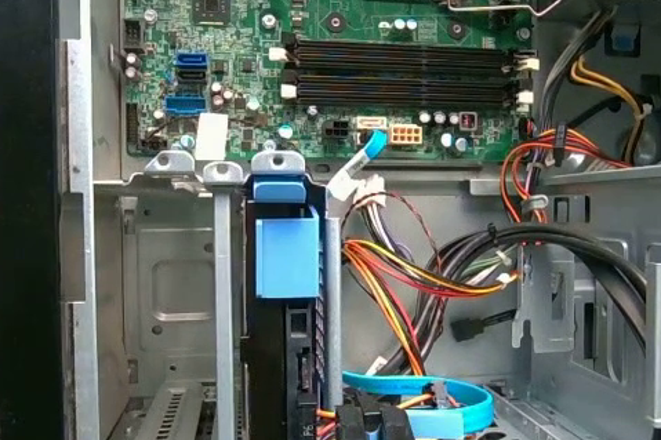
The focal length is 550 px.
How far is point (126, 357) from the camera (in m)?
0.308
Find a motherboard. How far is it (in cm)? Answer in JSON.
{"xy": [286, 11], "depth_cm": 31.4}
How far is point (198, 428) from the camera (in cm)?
25.6
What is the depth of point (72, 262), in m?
0.157
